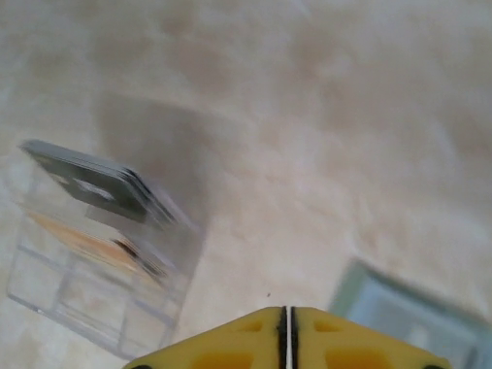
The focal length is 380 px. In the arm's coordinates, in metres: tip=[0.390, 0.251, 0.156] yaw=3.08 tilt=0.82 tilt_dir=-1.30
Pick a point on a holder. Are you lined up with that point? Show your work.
Holder: at (98, 250)
Spot straight below the gripper: (367, 312)
Gap right in the image ~ -0.151 m
Gap up in the image ~ 0.036 m
Image right, in the arm's axes = (cos(yaw), sin(yaw)) = (cos(3.08), sin(3.08)) = (-0.998, 0.062)
Image up, in the arm's axes = (-sin(yaw), cos(yaw)) = (-0.062, -0.998)
Move = gap right * image right + gap up * image up = -0.151 * (-0.998, 0.062) + 0.036 * (-0.062, -0.998) = (0.148, -0.045) m
Goal = tip + move = (0.390, 0.251) + (0.148, -0.045) = (0.538, 0.206) m
Distance to move = sqrt(0.148**2 + (-0.045)**2) = 0.155 m
Lined up (within 0.02 m)? 0.155 >= 0.02, so no
